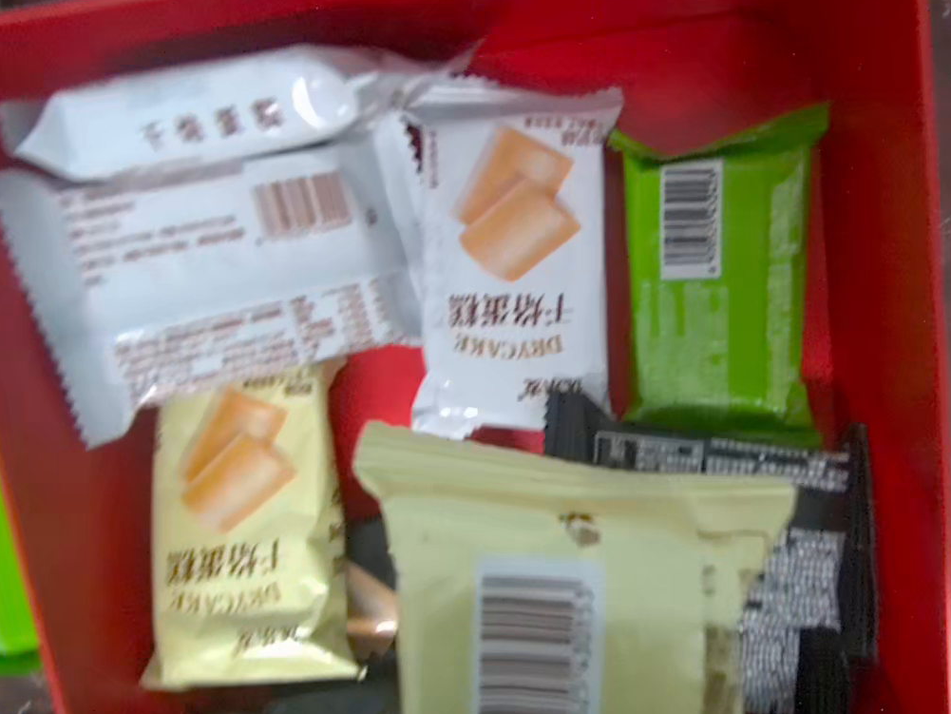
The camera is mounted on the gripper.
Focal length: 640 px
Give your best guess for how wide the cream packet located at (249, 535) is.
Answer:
47 mm, roughly.
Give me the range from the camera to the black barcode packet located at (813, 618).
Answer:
About 154 mm from the camera.
